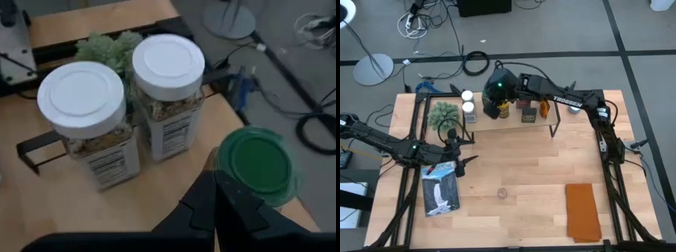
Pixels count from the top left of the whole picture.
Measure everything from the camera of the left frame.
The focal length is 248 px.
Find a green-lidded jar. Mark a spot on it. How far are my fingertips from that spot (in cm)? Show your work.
Where the fingertips would meet: at (213, 180), depth: about 10.9 cm
Green-lidded jar: at (258, 166), depth: about 12.4 cm
Ahead = object depth - fingertip depth = 12.4 - 10.9 = 1.5 cm
Right of the fingertips: about 2.4 cm
Down from the fingertips: about -0.5 cm
Total distance = sqrt(ahead^2 + right^2 + down^2) = sqrt(1.5^2 + 2.4^2 + (-0.5)^2) = 2.9 cm
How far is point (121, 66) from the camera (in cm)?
29.4
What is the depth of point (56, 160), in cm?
21.7
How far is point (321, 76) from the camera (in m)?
1.64
